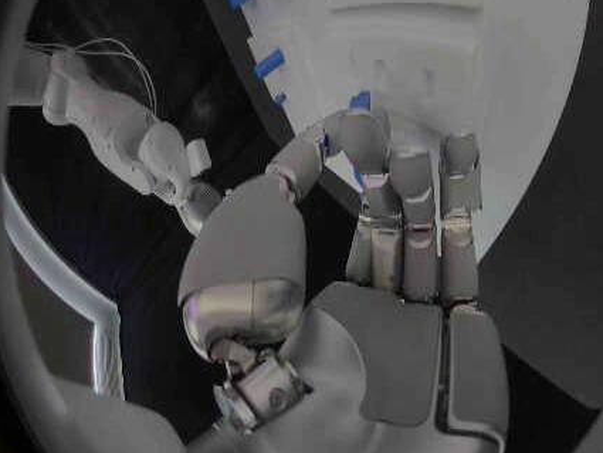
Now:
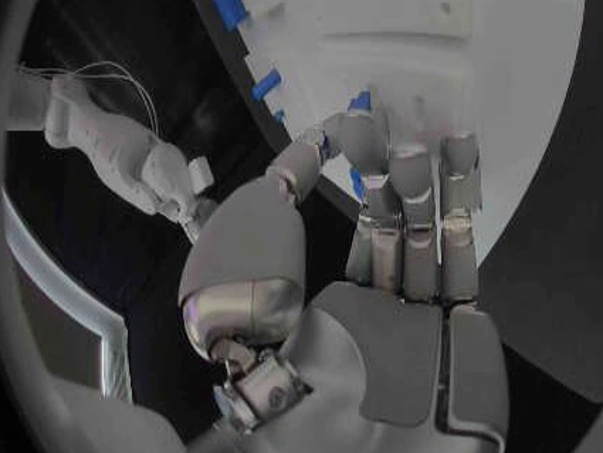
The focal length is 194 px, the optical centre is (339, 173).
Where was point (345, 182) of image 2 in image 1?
[346, 174]
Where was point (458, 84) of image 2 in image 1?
[470, 58]
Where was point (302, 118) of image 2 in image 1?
[304, 102]
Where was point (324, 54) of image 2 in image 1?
[330, 31]
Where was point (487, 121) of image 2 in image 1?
[497, 100]
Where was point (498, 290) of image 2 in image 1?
[499, 286]
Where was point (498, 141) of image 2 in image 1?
[508, 121]
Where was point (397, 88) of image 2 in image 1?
[406, 63]
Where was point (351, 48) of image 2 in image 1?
[359, 24]
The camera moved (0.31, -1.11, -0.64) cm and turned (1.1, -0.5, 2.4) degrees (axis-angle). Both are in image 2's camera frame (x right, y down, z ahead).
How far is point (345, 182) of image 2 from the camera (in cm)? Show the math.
Match in image 1: (346, 174)
Lens distortion: small
Corrected for the turn = (346, 174) rotated by (-1.1, 0.5, -2.4) degrees = (348, 177)
Disparity in y = 177 - 182 = -5 px, too small to triangulate
Depth: about 31.8 cm
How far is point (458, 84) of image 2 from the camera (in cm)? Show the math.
Match in image 1: (470, 58)
Lens distortion: too large to triangulate
Depth: about 8.5 cm
